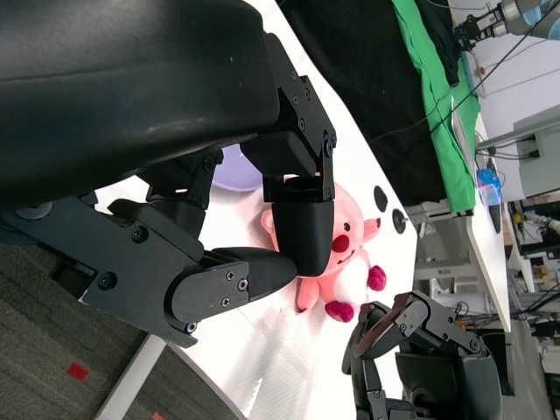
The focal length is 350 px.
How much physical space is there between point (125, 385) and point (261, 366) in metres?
0.702

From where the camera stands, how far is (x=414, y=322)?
0.254 m

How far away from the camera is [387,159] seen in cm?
110.4

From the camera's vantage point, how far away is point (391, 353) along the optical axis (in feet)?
2.101

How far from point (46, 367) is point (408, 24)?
122.5cm

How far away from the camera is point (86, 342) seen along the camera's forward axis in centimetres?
87.2

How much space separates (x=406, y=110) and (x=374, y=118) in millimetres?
90

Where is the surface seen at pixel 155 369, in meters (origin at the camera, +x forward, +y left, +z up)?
(0.999, 0.375, -0.464)

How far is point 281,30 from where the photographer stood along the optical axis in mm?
589

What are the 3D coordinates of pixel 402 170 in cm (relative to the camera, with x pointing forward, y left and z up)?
(111.0, -37.9, 12.8)

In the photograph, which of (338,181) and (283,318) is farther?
(338,181)

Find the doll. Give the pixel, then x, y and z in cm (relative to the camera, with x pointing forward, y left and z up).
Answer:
[351, 253], at (41.8, -8.0, -5.2)

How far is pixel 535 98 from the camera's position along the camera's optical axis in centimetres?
216.6

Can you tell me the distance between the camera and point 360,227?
1.382 feet

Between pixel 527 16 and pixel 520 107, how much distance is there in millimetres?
1251

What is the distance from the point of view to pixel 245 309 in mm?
385

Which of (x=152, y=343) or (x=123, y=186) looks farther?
(x=152, y=343)

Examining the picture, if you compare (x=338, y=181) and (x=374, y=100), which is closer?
(x=338, y=181)
